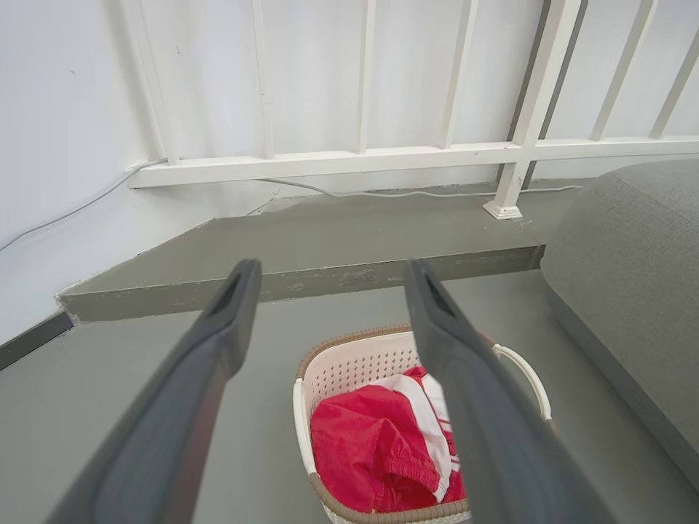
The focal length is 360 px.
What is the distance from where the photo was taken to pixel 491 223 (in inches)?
35.21

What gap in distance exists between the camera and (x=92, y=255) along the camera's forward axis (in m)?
0.636

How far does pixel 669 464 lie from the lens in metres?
0.507

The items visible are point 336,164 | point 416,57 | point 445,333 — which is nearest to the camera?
point 445,333

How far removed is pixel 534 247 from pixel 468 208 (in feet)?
0.648

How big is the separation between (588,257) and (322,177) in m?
0.648

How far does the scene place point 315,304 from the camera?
0.737 m

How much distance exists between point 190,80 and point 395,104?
1.711 ft

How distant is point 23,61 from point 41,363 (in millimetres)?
502

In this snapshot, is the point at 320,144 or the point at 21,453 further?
the point at 320,144

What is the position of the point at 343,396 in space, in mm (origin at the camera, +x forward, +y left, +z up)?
(494, 9, -185)

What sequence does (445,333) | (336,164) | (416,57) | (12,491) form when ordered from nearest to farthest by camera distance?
(445,333) < (12,491) < (336,164) < (416,57)

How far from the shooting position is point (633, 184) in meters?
0.529

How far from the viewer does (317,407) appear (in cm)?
48.2

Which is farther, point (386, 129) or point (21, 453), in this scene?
point (386, 129)

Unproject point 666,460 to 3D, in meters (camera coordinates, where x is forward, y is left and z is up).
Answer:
(0.511, -0.445, -0.279)

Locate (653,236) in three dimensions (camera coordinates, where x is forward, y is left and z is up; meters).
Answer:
(0.479, -0.397, 0.033)

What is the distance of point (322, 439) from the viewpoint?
441mm

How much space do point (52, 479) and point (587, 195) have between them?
900 mm

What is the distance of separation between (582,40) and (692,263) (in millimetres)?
738

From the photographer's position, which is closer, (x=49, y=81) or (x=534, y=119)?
(x=49, y=81)

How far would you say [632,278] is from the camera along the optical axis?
0.502 meters

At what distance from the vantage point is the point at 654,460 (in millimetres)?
513
